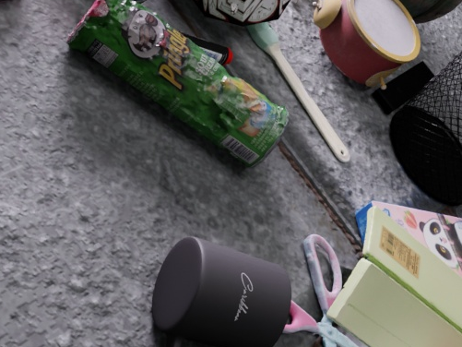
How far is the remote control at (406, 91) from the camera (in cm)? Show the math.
Edges: (378, 105), (431, 70)
Physical size parallel to the image plane ≈ 8.5 cm
Apparent size = √((431 − 378)² + (105 − 70)²) = 64 px
Focal length ≈ 850 px
Distance = focal length × physical size ÷ apparent size = 850 × 8.5 ÷ 64 = 112.9 cm
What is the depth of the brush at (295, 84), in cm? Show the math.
Edges: (255, 24), (350, 159)
Physical size parallel to the image plane ≈ 19.2 cm
Apparent size = √((350 − 255)² + (159 − 24)²) = 165 px
Distance = focal length × physical size ÷ apparent size = 850 × 19.2 ÷ 165 = 98.9 cm
